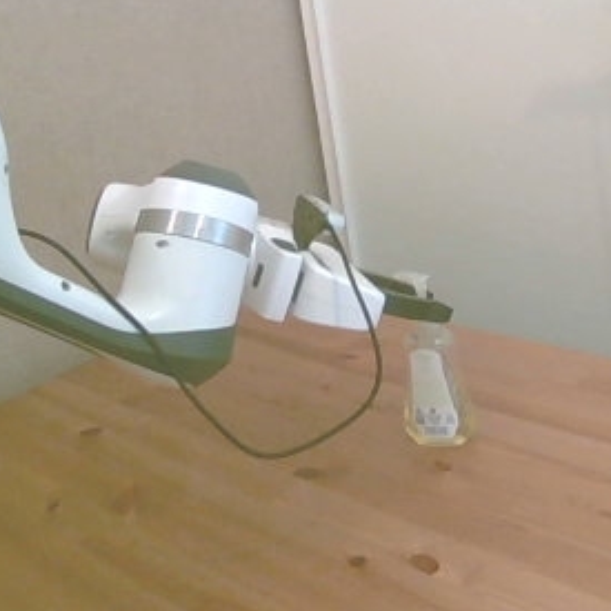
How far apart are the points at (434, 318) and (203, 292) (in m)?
0.275
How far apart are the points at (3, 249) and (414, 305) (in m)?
0.412
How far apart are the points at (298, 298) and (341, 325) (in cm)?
4.4
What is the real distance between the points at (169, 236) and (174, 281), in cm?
3.7
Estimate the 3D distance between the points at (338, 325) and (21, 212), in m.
0.302
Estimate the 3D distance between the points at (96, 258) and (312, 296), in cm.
19.2
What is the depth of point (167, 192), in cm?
69.8
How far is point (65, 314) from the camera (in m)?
0.599
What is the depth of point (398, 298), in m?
0.847
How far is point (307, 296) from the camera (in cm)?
76.3
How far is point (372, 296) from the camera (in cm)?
77.1
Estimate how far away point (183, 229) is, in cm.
68.5
